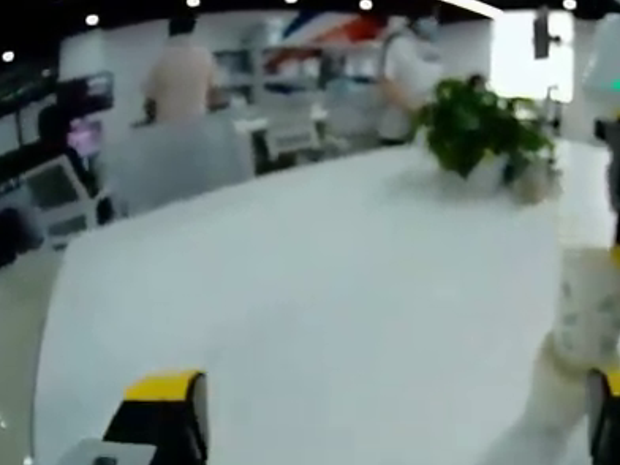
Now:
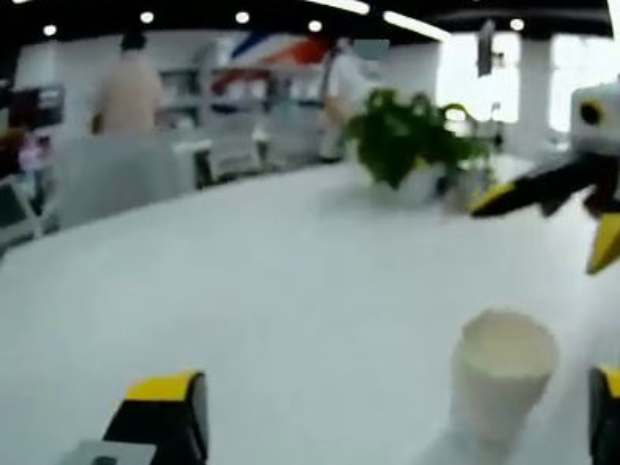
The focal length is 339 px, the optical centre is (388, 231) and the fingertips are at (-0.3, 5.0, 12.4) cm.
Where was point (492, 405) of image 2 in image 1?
[555, 398]
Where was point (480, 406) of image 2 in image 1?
[545, 399]
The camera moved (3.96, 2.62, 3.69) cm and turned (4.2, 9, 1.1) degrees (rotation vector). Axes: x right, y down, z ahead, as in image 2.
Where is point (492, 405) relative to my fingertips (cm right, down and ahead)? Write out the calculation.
Match in image 1: (555, 398)
Lens distortion: too large to triangulate
Estimated depth ~ 19.3 cm
Right of the camera ~ 6.8 cm
Down from the camera ~ 11.4 cm
Offset = (right, down, depth) - fingertips = (6.8, 11.4, 19.3) - (-0.3, 5.0, 12.4) = (7.1, 6.4, 6.9) cm
Is that point where the fingertips would close? no
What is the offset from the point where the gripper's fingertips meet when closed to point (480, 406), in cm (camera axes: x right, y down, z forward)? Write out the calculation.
Match in image 1: (545, 399)
Lens distortion: too large to triangulate
Estimated depth ~ 19.8 cm
Right of the camera ~ 6.2 cm
Down from the camera ~ 11.7 cm
Offset = (right, down, depth) - fingertips = (6.2, 11.7, 19.8) - (-0.3, 5.0, 12.4) = (6.5, 6.7, 7.4) cm
Is that point where the fingertips would close? no
